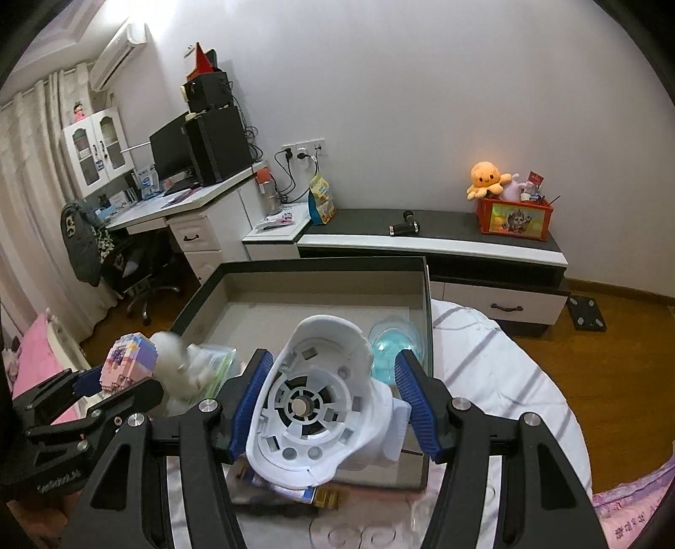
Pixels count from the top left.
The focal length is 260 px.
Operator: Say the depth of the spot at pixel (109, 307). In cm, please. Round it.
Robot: I'd estimate 180 cm.
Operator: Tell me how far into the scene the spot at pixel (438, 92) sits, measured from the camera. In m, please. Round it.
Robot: I'd say 0.80 m.
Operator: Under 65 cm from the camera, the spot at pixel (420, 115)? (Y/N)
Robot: N.
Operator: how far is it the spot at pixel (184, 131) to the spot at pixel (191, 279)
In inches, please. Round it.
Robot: Around 49 in.
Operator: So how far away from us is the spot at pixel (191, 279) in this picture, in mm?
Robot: The depth is 1866 mm.
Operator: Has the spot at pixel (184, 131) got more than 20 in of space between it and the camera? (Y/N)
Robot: Y.
